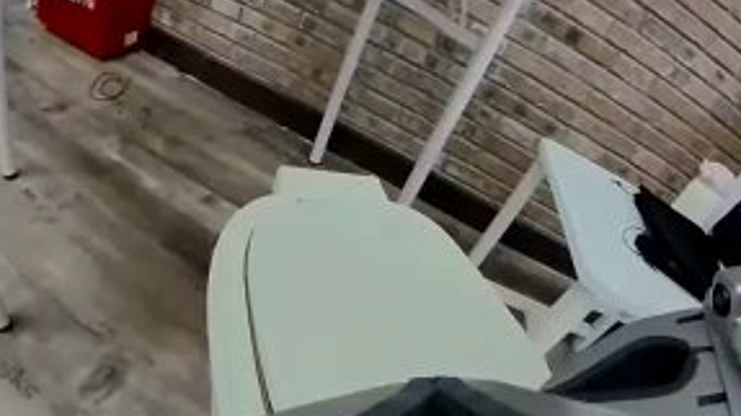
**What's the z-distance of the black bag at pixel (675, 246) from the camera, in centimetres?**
46.7 centimetres

